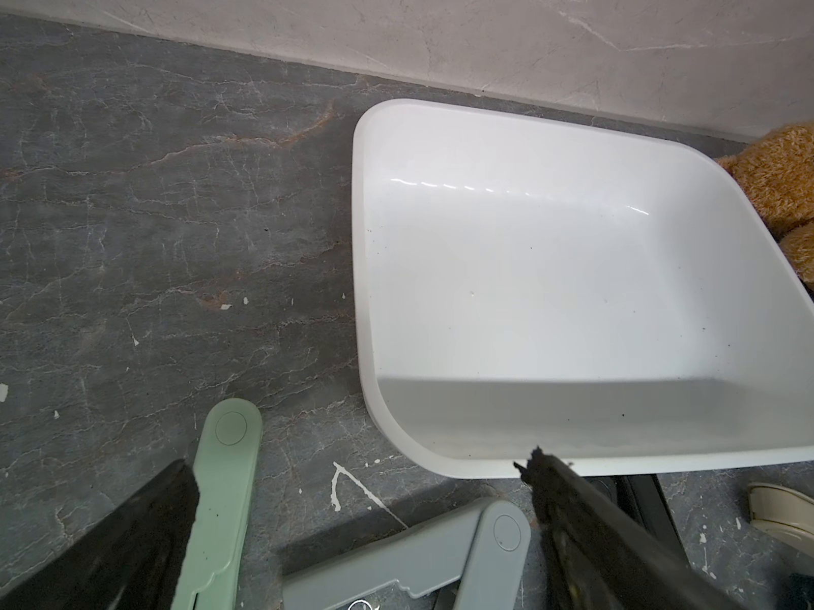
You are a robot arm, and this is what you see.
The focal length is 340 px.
For a straight-on approach to the grey plier at pixel <406, 554>, shift the end effector 2.2 centimetres right and 11.4 centimetres down.
Straight-line range from the fingertips to the mint plier at pixel <221, 502>: 12.1 centimetres.
The fingertips will meet the white storage box at pixel <358, 237> after a gripper-frame move of 0.4 centimetres left, 2.4 centimetres up and 13.1 centimetres forward.
